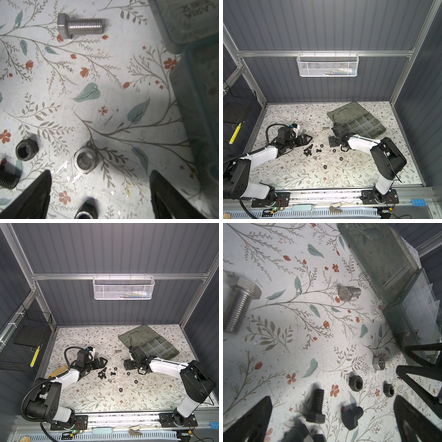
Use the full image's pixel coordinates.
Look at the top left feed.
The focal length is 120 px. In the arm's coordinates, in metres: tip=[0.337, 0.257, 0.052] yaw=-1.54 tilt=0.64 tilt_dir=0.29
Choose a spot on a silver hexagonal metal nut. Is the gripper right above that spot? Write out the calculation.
Silver hexagonal metal nut: pixel (84, 160)
Going straight down, the gripper lands at: (106, 161)
Gap right in the picture ~ -0.024 m
Gap up in the picture ~ 0.001 m
Picture right, in the arm's axes = (cos(yaw), sin(yaw)) = (cos(-1.54), sin(-1.54)) = (0.031, -1.000)
Picture up, in the arm's axes = (-sin(yaw), cos(yaw)) = (1.000, 0.031)
Move = gap right * picture right + gap up * picture up = -0.024 * (0.031, -1.000) + 0.001 * (1.000, 0.031) = (0.000, 0.024) m
Goal = tip + move = (0.337, 0.257) + (0.000, 0.024) = (0.337, 0.281) m
Distance to move = sqrt(0.000**2 + 0.024**2) = 0.024 m
Lined up (within 0.02 m)? 0.024 >= 0.02, so no
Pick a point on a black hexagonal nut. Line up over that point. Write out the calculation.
Black hexagonal nut: pixel (86, 211)
Going straight down, the gripper lands at: (106, 161)
Gap right in the picture ~ -0.019 m
Gap up in the picture ~ -0.043 m
Picture right, in the arm's axes = (cos(yaw), sin(yaw)) = (cos(-1.54), sin(-1.54)) = (0.031, -1.000)
Picture up, in the arm's axes = (-sin(yaw), cos(yaw)) = (1.000, 0.031)
Move = gap right * picture right + gap up * picture up = -0.019 * (0.031, -1.000) + (-0.043) * (1.000, 0.031) = (-0.044, 0.018) m
Goal = tip + move = (0.337, 0.257) + (-0.044, 0.018) = (0.293, 0.275) m
Distance to move = sqrt((-0.044)**2 + 0.018**2) = 0.048 m
Lined up already (within 0.02 m)? 0.048 >= 0.02, so no
